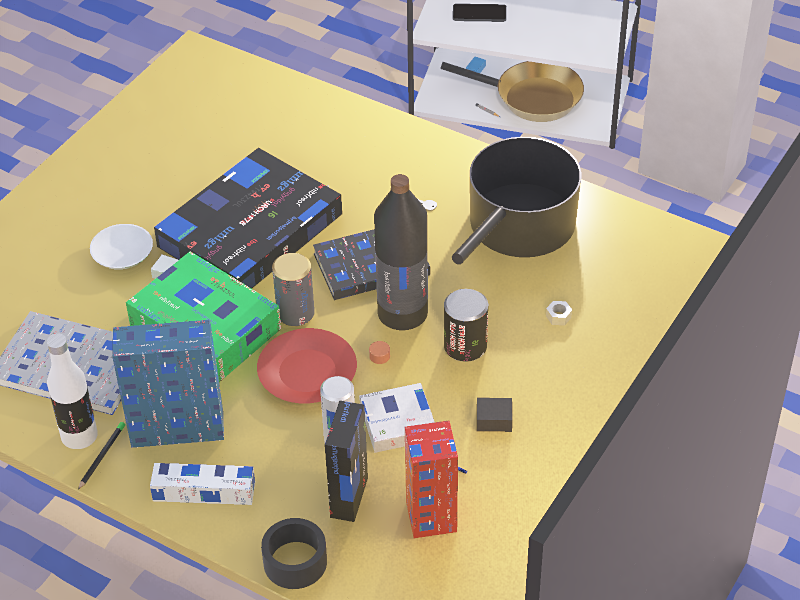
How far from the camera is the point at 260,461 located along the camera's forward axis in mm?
2760

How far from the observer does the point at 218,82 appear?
11.228 ft

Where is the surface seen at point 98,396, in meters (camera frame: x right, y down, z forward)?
(-0.501, 0.160, 2.835)

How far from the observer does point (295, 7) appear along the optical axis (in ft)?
16.772

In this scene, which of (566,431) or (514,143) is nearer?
(566,431)

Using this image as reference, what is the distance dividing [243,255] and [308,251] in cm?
13.5

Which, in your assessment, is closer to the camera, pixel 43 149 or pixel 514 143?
pixel 514 143

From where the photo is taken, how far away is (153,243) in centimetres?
310.9

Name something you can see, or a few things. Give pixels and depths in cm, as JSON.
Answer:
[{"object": "block", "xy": [494, 414], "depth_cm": 278.0}]

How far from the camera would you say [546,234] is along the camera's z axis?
3034mm

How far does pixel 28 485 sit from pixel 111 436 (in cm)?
118.6

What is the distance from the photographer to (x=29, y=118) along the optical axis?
4.780m

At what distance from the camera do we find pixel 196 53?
11.442 feet

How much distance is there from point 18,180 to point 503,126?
4.354 ft

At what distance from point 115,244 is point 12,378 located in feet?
1.176

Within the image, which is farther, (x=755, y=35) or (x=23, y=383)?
(x=755, y=35)

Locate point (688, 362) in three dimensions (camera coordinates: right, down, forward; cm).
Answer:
(41.0, 8.9, 242.8)

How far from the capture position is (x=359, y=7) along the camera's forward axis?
510.7 cm
